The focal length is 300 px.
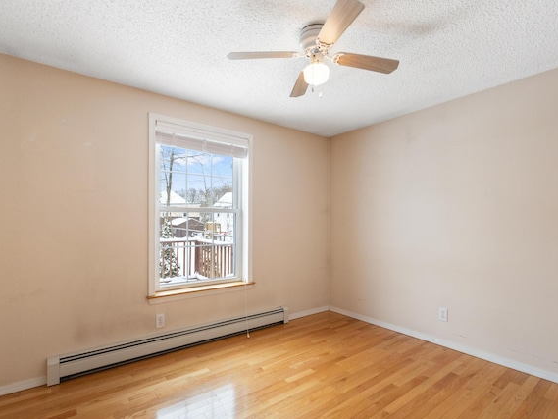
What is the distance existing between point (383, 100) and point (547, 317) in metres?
2.38

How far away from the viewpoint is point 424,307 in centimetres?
326

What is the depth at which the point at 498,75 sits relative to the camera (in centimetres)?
254

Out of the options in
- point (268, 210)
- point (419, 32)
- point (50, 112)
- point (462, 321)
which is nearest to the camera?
point (419, 32)

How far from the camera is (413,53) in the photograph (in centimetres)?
223

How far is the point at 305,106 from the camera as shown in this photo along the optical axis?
3248mm

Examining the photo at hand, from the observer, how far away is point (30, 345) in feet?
7.47

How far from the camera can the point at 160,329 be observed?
2894mm

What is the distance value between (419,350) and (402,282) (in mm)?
753

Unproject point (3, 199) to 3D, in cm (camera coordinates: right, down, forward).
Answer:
(-203, -7, 220)

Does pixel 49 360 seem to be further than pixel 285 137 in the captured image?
No

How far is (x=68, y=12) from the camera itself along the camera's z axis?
1796 millimetres

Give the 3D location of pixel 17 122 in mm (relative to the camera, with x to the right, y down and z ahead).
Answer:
(-1986, -662, 2263)

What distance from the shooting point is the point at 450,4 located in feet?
5.64

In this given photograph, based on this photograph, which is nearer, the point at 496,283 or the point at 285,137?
the point at 496,283

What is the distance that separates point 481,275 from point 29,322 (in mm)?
3864

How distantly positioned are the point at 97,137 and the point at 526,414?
3.86m

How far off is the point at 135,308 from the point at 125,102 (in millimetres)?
1905

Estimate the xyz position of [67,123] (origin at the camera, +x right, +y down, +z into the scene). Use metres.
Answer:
(-1.75, -0.71, 2.46)

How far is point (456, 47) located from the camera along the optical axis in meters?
2.14

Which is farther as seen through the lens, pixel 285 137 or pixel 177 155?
pixel 285 137

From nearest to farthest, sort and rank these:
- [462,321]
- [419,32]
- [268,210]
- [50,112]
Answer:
[419,32], [50,112], [462,321], [268,210]

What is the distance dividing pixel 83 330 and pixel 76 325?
0.07m
